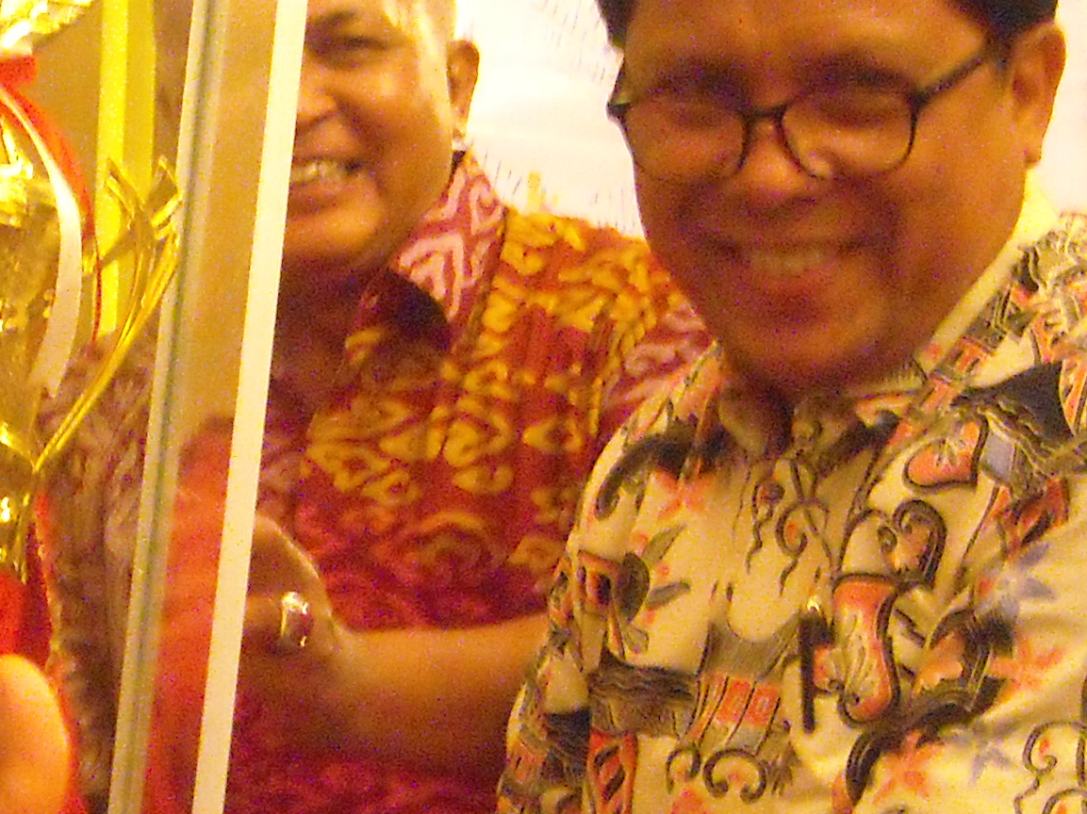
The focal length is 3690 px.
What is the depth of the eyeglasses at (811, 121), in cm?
153.9
